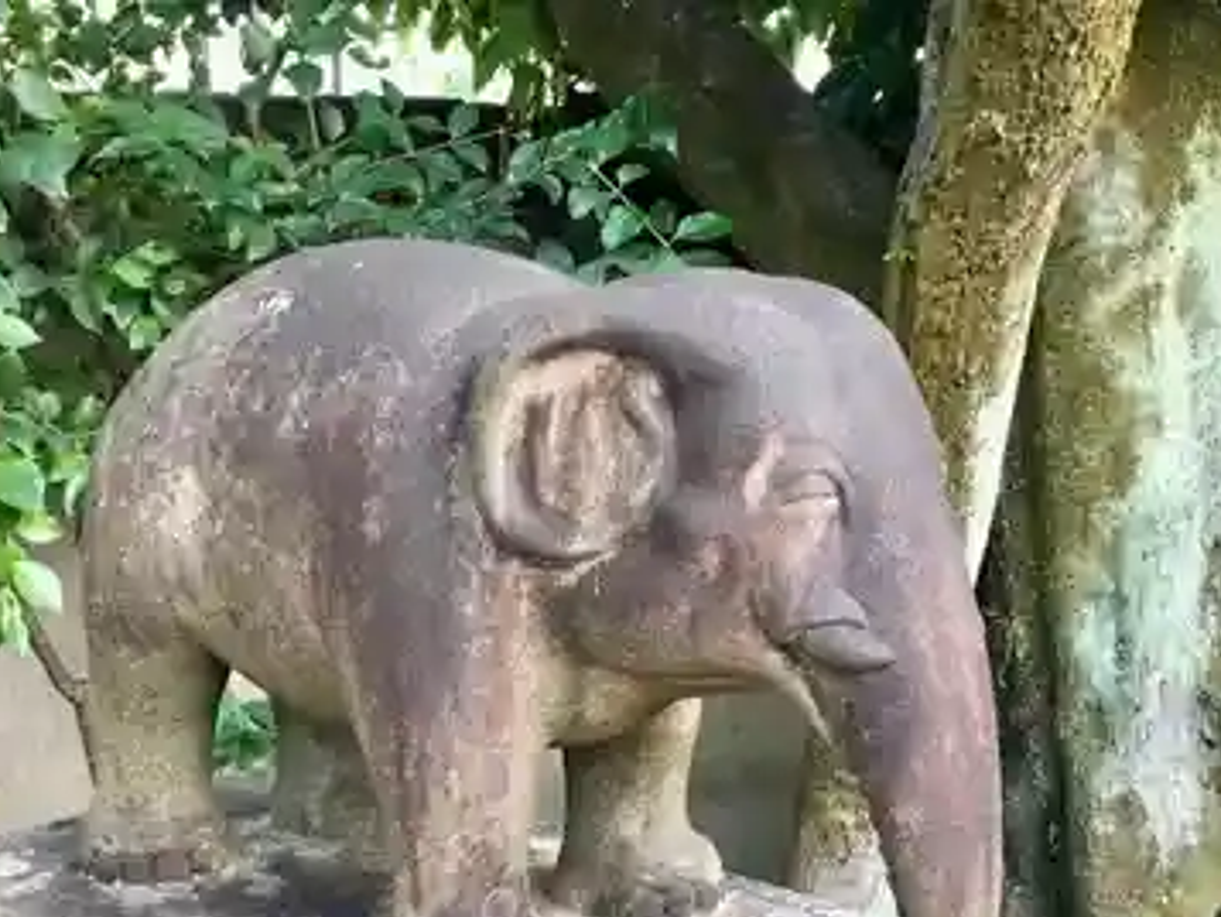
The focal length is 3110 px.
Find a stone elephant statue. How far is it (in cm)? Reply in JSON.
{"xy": [528, 597], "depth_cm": 275.6}
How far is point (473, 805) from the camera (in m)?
2.767
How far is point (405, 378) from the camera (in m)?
2.796
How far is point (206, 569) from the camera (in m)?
2.951
